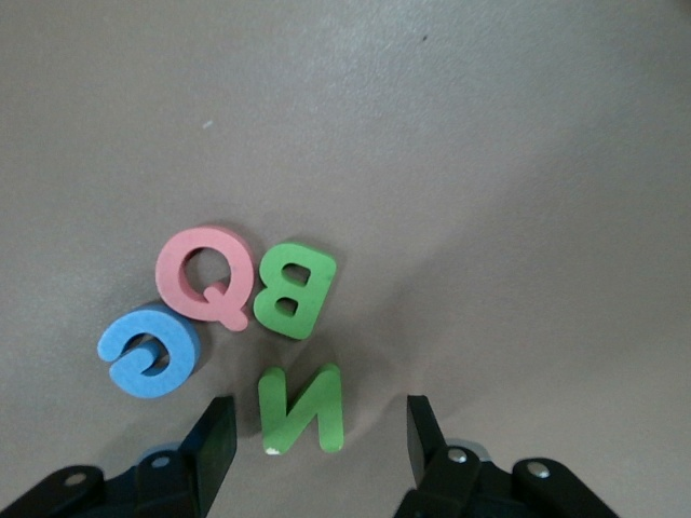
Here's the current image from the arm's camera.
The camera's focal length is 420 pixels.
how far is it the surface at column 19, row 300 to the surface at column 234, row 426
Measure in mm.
88mm
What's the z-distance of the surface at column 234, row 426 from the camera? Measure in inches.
6.1in
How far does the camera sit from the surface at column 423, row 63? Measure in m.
0.144m
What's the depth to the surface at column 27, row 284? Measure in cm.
14.6cm
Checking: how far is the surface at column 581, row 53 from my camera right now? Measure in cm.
14.7cm
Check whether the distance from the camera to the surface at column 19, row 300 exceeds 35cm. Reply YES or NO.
NO
